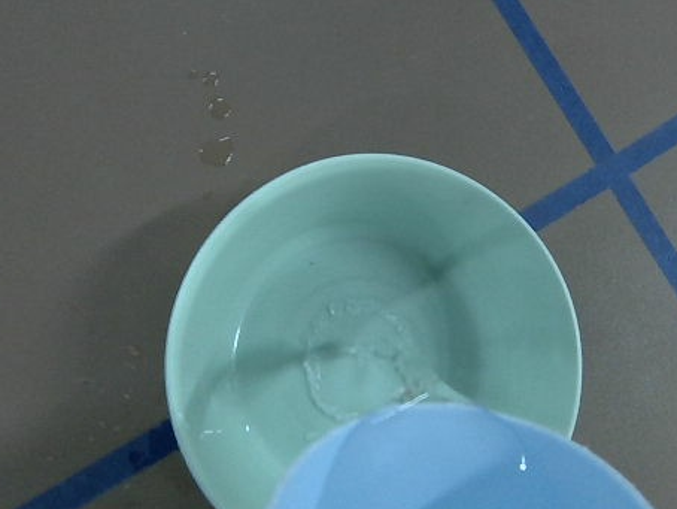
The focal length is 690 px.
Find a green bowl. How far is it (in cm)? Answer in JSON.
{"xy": [370, 282], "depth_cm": 23.6}
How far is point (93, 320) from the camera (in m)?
0.224
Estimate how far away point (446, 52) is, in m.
0.264
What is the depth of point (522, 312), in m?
0.220
